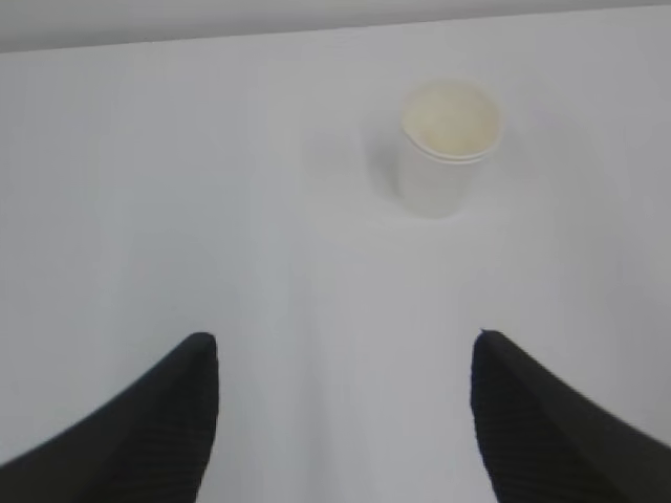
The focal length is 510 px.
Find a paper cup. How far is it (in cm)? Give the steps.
Pixel: (451, 115)
Edge pixels: (442, 216), (456, 80)
Size in the image = √((456 - 442)² + (216 - 80)²) = 137 px
Physical size ≈ 10.0 cm
Distance from the camera = focal length · physical size / size in the image = 510 · 10.0 / 137 = 37.2 cm
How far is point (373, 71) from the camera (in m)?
0.489
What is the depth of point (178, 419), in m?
0.093
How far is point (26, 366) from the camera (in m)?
0.335
